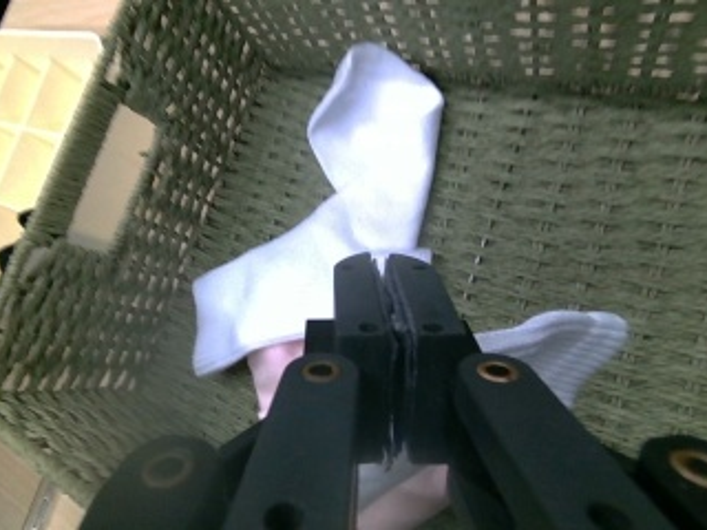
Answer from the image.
What's the spatial distance between the point at (261, 120) and the point at (34, 285), in inches?
6.9
What's the spatial distance between the point at (115, 374) and the point at (297, 403), in inches?
10.9
What's the spatial distance between the point at (436, 76) and the point at (480, 239), in inches?
4.1
Tell me the distance from the viewpoint to the point at (34, 285). [inches]
9.3
Checking: how far is the point at (297, 403) from my camera right now, in inches?
2.5
Please tell me the depth of the point at (115, 374) as seen from the camera. [inches]
11.6
does the camera sit more than 20 inches from the point at (447, 272)
Return a boolean.
false
